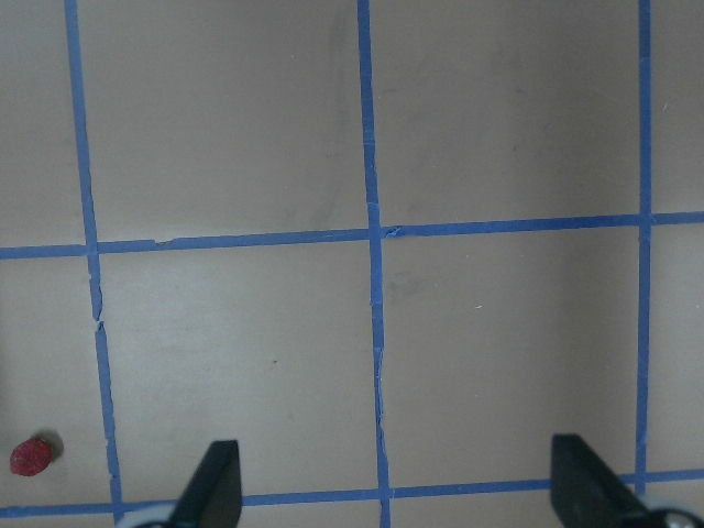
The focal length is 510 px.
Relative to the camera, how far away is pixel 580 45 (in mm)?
426

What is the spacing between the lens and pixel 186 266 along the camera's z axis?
0.442 metres

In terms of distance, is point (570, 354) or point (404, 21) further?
point (570, 354)

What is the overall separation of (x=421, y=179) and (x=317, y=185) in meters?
0.089

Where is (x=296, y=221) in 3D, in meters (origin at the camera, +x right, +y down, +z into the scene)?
(-0.049, -0.038, 0.439)

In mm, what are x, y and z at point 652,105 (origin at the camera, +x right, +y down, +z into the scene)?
(254, -136, 432)

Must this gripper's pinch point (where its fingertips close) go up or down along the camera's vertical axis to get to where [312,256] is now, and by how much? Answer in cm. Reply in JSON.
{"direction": "up", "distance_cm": 6.5}

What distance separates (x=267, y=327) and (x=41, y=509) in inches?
10.66

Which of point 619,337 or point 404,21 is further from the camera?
point 619,337

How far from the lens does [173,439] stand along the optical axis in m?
0.458

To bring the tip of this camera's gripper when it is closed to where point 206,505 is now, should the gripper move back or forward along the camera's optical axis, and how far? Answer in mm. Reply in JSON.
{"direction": "back", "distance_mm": 46}

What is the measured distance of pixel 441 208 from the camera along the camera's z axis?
440mm

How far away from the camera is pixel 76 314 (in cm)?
44.5

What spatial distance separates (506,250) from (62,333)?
0.395 meters

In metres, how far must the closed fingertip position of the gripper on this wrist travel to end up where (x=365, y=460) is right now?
0.326

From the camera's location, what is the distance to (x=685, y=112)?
433 mm

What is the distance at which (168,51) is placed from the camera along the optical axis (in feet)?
1.386

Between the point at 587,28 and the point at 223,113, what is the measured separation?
0.312 meters

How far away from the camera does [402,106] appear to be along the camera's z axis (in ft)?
1.411

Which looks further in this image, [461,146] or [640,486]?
[640,486]

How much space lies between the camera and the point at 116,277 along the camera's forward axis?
44.2cm

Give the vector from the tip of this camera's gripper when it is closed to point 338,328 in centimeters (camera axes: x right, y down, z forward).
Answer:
(-2.6, -0.3, 29.0)

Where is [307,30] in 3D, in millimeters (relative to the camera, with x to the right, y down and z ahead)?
(-38, -195, 422)

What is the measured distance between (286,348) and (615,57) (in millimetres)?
374

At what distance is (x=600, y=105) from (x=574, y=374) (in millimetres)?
235
